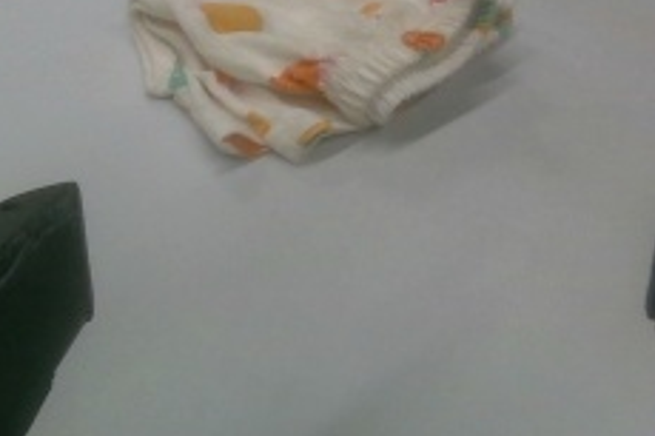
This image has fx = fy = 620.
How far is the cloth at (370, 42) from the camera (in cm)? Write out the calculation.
Physical size ≈ 15.7 cm
Edges: (146, 90), (508, 13)
Size in pixels = √((508 − 146)² + (90 − 13)²) = 370 px
Distance from the camera = focal length × physical size / size in pixels = 620 × 15.7 / 370 = 26.3 cm
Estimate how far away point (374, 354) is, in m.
0.169
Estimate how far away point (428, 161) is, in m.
0.232
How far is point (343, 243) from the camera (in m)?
0.201
